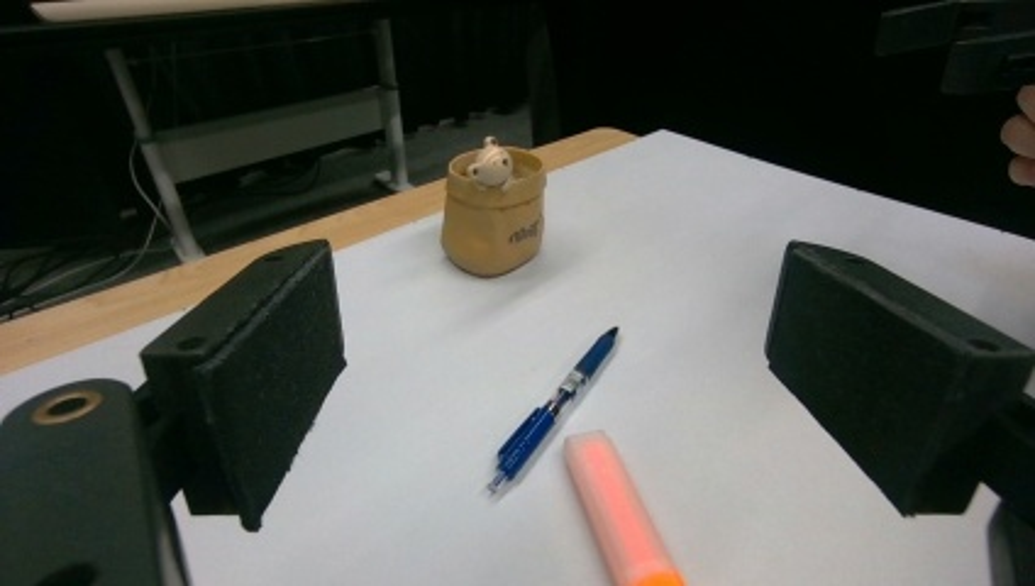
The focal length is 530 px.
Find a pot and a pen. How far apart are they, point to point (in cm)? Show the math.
Pot: pixel (494, 211), depth ≈ 39.0 cm
Pen: pixel (557, 408), depth ≈ 30.2 cm
Offset across the image ≈ 13.2 cm
Depth offset = 39.0 - 30.2 = 8.8 cm
Distance = sqrt(offset across the image^2 + depth offset^2) = sqrt(13.2^2 + 8.8^2) = 15.9 cm
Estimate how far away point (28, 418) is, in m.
0.061
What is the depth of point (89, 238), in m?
1.515
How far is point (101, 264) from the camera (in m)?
1.610
